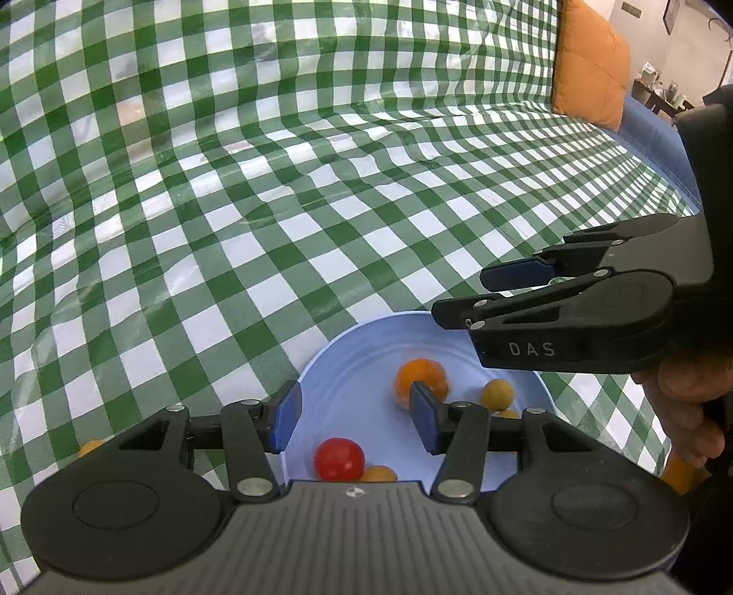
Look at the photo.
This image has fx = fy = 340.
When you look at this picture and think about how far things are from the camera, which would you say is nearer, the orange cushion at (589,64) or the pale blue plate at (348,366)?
pale blue plate

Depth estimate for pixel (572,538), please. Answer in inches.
1.5

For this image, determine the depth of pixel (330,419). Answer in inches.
8.7

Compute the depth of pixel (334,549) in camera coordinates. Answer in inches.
1.7

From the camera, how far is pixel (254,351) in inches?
9.8

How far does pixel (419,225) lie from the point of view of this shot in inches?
13.9

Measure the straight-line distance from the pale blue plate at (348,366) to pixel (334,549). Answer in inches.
7.7

